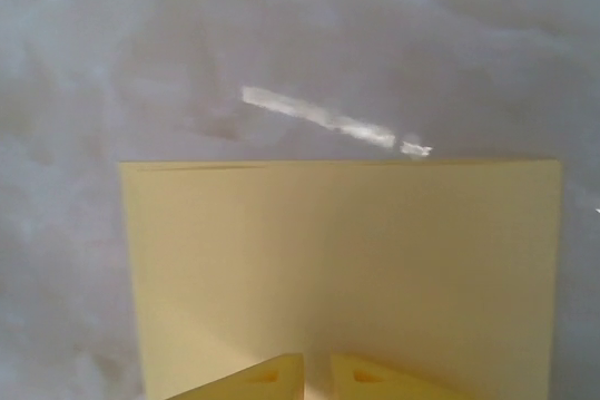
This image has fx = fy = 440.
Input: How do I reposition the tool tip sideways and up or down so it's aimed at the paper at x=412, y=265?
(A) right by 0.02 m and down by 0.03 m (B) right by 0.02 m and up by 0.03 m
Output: (B) right by 0.02 m and up by 0.03 m
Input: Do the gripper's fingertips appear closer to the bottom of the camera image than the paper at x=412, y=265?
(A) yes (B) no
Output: (A) yes
